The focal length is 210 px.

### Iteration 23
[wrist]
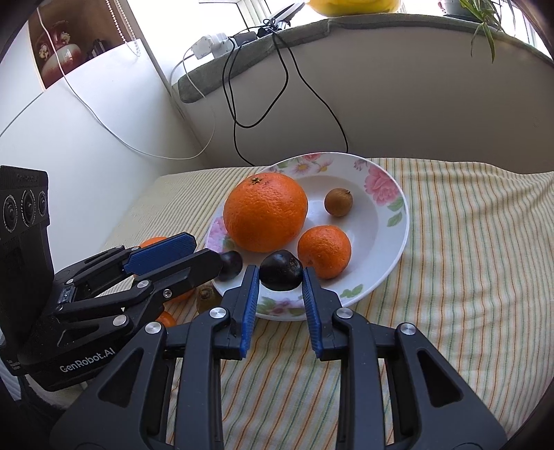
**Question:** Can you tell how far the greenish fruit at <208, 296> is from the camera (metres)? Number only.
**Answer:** 0.154


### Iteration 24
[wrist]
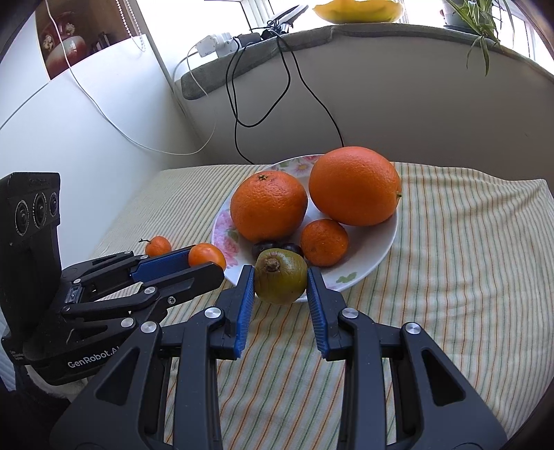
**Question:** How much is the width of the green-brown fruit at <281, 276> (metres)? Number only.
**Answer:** 0.029

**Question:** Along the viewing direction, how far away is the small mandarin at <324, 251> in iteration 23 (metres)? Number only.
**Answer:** 0.137

